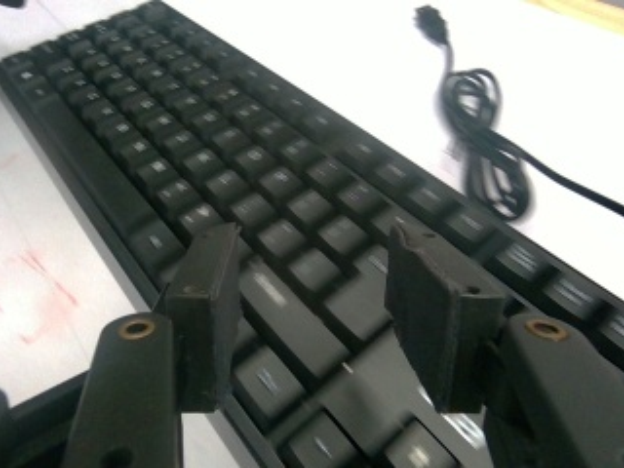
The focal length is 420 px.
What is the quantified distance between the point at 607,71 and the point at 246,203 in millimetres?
260

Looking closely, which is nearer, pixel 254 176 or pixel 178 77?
pixel 254 176

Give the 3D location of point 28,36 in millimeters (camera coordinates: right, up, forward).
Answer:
(-215, 150, 301)

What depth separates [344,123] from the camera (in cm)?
21.1

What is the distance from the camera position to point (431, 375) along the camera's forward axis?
82 millimetres

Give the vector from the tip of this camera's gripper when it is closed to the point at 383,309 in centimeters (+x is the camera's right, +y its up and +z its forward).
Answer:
(2.5, -1.7, 3.3)

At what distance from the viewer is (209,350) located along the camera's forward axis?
7.3cm

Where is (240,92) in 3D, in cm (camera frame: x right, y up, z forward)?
(-3.8, 7.6, 22.4)

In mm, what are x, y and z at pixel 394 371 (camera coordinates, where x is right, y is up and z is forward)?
(26, -44, 137)

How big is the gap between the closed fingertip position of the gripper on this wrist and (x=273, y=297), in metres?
0.040

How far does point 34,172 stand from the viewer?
211 millimetres

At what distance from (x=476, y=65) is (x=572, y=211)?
12.8 centimetres

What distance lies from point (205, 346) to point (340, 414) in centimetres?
7.1

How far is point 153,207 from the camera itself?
18.1cm

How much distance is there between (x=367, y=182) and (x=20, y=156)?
0.613 feet

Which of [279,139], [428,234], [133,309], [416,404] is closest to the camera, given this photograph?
[428,234]

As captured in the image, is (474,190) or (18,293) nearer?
(18,293)

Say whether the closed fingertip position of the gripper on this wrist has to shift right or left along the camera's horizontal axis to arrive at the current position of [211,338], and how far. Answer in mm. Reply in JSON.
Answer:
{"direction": "left", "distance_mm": 17}

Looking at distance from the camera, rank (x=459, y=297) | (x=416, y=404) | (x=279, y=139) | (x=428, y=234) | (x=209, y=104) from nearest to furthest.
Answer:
(x=459, y=297) < (x=428, y=234) < (x=416, y=404) < (x=279, y=139) < (x=209, y=104)

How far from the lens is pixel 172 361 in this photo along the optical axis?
61 millimetres

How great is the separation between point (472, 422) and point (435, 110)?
0.593 ft

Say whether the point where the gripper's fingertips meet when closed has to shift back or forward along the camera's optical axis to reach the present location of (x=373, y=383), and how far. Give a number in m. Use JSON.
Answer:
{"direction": "forward", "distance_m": 0.021}

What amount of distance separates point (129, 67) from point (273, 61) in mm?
93

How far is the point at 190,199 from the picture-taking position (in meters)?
0.175

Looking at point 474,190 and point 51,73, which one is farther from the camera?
point 51,73

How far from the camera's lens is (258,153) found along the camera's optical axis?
192mm

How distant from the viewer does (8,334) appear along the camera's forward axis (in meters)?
0.155
